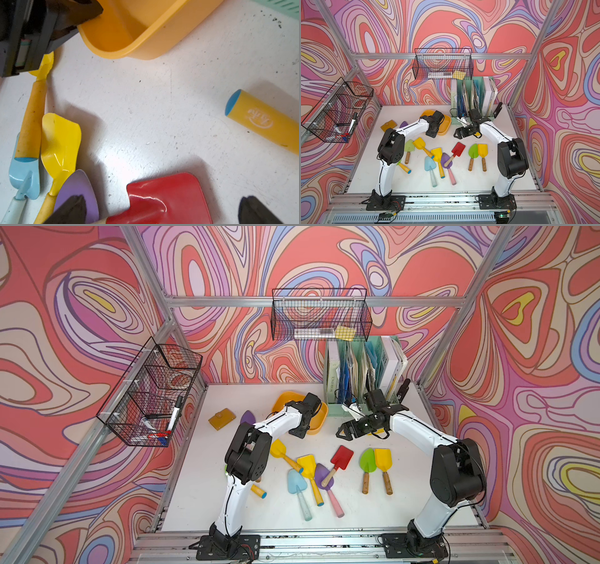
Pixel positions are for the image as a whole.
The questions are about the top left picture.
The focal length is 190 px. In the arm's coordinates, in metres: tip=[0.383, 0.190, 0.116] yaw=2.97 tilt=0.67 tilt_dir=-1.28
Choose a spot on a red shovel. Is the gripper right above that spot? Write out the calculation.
Red shovel: pixel (168, 211)
Going straight down, the gripper lands at: (201, 166)
Gap right in the picture ≈ -0.034 m
Gap up in the picture ≈ -0.044 m
Picture right, in the arm's axes = (cos(yaw), sin(yaw)) = (cos(2.97), sin(2.97)) = (-0.985, 0.171)
Picture up, in the arm's axes = (-sin(yaw), cos(yaw)) = (-0.171, -0.985)
Move = gap right · picture right + gap up · picture up = -0.034 · (-0.985, 0.171) + (-0.044) · (-0.171, -0.985) = (0.041, 0.038) m
Goal = tip + move = (0.383, 0.190) + (0.041, 0.038) = (0.424, 0.228) m
Length of the move = √(0.041² + 0.038²) = 0.056 m
Lined up (within 0.02 m)? 0.056 ≥ 0.02, so no
